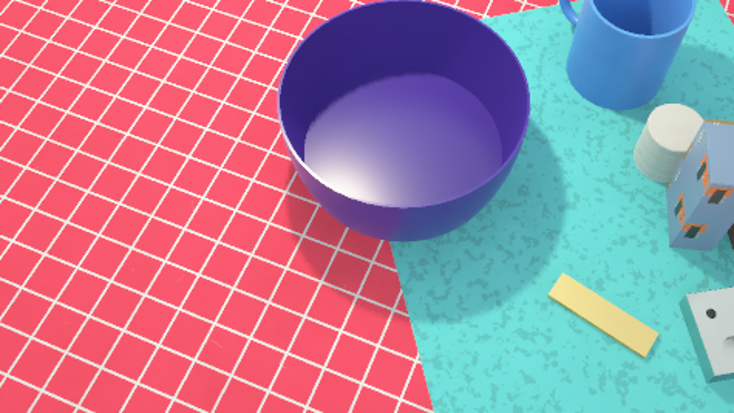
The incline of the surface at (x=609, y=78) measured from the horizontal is 90 deg.
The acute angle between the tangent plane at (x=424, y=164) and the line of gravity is 90 deg.
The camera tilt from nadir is 27 deg.
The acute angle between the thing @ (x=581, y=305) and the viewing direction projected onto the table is 49 deg.
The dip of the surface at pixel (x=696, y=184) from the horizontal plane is 90 deg.
